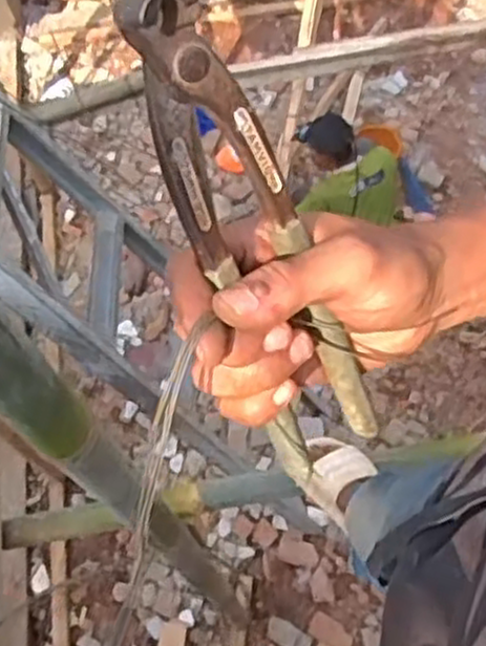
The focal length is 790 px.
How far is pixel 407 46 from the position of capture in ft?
6.050

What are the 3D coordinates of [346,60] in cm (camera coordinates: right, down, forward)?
(25.3, -64.1, 186.5)

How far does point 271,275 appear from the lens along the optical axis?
0.288 metres

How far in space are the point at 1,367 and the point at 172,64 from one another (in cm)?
48.5

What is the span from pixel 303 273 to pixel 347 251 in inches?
0.83

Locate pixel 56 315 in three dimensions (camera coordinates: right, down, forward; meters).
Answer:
(-0.381, -0.019, 1.622)

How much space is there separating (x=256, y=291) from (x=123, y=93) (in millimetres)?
1619

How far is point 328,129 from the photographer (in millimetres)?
2812

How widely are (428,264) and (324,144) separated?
2.631m

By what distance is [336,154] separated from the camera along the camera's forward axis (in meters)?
2.882

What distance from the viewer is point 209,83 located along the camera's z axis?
0.843ft

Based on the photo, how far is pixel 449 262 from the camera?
1.134ft

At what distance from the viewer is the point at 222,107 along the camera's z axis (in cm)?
26.5

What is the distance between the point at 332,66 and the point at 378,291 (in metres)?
1.710

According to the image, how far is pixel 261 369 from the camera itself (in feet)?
1.007

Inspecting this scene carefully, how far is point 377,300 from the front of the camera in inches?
12.07

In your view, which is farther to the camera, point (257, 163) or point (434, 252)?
point (434, 252)

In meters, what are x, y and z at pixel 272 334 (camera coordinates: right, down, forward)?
(0.011, 0.004, 0.296)

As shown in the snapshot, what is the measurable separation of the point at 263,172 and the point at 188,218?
1.28 inches

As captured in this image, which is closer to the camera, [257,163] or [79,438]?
[257,163]

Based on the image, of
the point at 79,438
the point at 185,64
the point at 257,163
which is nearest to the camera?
the point at 185,64

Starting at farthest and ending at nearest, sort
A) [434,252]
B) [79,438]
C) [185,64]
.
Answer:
[79,438] > [434,252] > [185,64]
